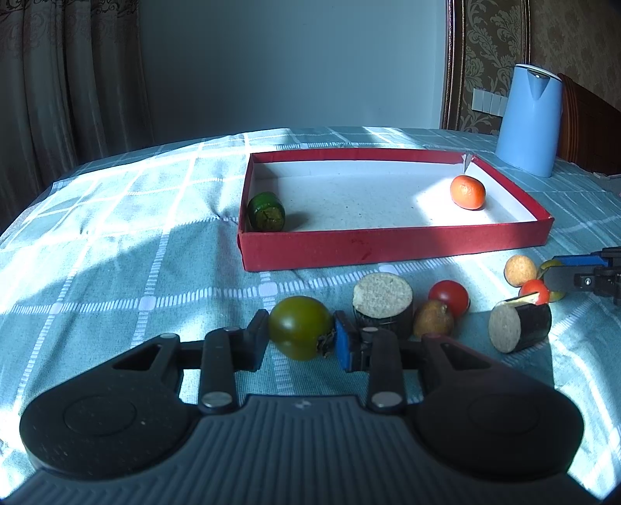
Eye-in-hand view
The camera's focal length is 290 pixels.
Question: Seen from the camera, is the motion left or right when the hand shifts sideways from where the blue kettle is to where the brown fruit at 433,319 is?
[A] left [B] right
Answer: A

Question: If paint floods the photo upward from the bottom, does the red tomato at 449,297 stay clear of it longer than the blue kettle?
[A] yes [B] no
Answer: B

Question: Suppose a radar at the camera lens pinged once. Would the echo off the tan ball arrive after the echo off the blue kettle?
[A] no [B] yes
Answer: A

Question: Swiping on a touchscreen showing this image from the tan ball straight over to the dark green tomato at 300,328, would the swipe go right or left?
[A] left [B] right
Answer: A

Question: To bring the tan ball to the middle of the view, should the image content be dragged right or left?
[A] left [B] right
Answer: A

